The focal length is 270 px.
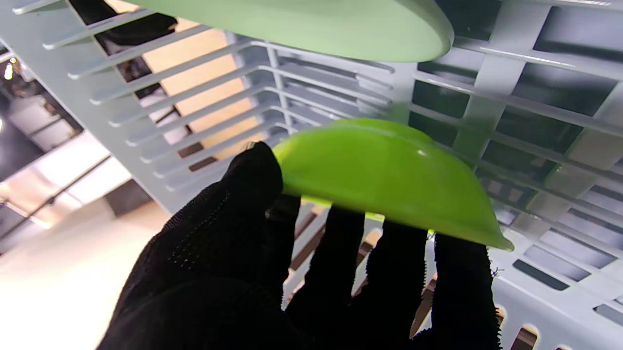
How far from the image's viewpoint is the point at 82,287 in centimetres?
56.6

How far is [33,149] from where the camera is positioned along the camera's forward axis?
2784mm

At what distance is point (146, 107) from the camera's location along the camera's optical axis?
21.9 cm

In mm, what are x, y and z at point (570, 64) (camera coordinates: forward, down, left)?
(94, -41, -96)

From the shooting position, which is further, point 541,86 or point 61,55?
point 61,55

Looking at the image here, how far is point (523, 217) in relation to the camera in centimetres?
15.3

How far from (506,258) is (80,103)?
324 millimetres

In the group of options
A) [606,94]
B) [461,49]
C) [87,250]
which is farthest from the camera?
[87,250]

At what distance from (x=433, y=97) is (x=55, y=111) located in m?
3.607

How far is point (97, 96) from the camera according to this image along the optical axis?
19.7 centimetres

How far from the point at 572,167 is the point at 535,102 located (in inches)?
1.34

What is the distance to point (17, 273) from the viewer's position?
62.1 cm

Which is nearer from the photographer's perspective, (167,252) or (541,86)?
(167,252)

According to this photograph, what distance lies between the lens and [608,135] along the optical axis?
3.96 inches

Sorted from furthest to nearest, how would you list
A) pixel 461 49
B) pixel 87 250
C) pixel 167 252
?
pixel 87 250 > pixel 461 49 > pixel 167 252

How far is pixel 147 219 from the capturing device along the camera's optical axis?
2.188ft

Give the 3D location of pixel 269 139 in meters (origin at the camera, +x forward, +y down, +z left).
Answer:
(0.294, -0.045, 0.036)

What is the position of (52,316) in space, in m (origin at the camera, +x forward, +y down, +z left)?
(0.532, 0.279, 0.509)

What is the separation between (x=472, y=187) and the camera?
105 mm

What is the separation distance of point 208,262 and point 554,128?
15.1cm

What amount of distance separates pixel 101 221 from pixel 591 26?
91.2 cm

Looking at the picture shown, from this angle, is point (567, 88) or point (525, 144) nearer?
point (567, 88)

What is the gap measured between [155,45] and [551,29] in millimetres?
226
